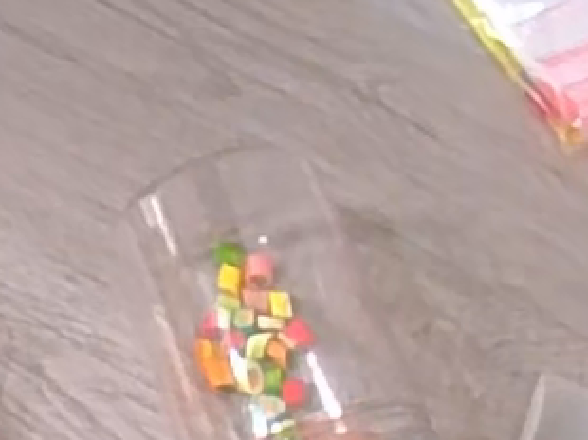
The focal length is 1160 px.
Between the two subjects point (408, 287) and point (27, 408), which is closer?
point (27, 408)

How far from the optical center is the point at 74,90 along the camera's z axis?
0.547 m

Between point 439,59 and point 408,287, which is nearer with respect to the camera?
point 408,287

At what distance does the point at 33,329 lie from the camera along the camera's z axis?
48.6 centimetres

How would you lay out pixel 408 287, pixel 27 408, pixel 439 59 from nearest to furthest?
1. pixel 27 408
2. pixel 408 287
3. pixel 439 59

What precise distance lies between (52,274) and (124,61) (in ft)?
0.385

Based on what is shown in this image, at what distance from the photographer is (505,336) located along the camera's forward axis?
20.05 inches

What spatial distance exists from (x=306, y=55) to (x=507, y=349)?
17.2 centimetres

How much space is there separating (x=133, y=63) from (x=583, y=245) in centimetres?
22.8

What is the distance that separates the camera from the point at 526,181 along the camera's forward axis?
55.4cm

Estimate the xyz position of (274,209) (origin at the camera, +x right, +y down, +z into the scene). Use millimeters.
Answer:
(-8, -4, 490)

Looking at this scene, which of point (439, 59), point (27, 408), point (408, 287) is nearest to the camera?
point (27, 408)

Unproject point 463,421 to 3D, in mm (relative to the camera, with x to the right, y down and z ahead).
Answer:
(70, 83, 490)

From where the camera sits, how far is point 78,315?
494mm

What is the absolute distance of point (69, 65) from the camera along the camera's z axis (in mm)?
553

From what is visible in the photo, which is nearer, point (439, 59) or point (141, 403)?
point (141, 403)

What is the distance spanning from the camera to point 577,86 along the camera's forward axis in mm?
553

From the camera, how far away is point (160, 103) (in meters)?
0.552

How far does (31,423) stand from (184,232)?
10.1cm

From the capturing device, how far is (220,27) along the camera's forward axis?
572mm

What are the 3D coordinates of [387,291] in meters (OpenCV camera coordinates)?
(0.041, 0.031, 0.510)

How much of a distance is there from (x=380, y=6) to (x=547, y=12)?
8.2 cm

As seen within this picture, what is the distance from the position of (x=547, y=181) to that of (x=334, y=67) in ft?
0.376
